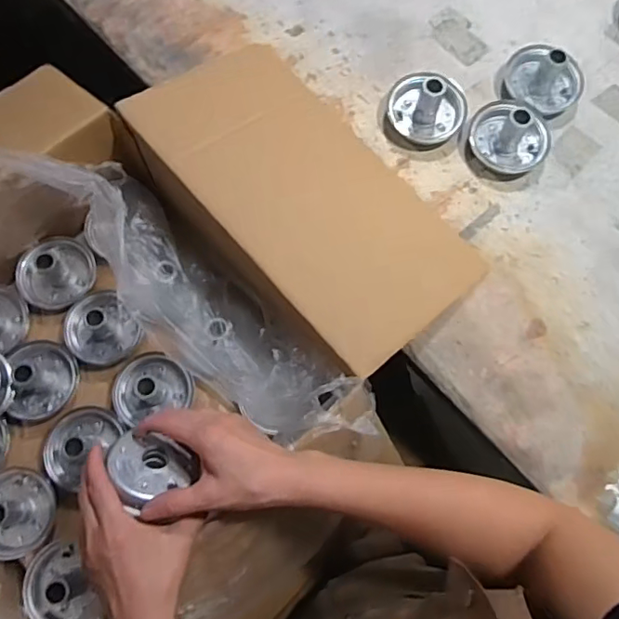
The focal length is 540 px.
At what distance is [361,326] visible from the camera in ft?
1.81

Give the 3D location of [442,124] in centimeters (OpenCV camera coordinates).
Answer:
(16.2, -22.5, 65.0)

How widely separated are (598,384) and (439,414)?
0.614 ft

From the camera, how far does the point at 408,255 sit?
1.986ft

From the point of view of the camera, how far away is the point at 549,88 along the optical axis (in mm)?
674

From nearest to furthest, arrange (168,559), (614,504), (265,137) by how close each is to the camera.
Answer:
(168,559), (614,504), (265,137)

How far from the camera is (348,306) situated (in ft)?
1.85

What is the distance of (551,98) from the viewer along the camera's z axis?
0.67 meters

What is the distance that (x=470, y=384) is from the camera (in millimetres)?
570

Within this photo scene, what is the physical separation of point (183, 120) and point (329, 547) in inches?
20.44

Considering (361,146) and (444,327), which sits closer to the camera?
(444,327)

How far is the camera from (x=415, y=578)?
1.657ft

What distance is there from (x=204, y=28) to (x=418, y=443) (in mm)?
607

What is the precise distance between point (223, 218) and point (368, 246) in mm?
165

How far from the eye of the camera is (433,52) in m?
0.69

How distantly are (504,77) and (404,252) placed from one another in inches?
10.65

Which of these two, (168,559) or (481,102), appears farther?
(481,102)

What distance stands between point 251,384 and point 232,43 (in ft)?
1.44

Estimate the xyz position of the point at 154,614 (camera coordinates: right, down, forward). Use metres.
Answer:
(-0.123, 0.243, 0.426)

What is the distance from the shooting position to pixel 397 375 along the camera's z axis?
688 mm

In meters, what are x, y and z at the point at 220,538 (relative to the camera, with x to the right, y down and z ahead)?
(-0.081, 0.208, 0.486)

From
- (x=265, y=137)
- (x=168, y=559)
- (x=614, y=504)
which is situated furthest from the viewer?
(x=265, y=137)

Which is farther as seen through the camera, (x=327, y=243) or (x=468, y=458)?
(x=468, y=458)
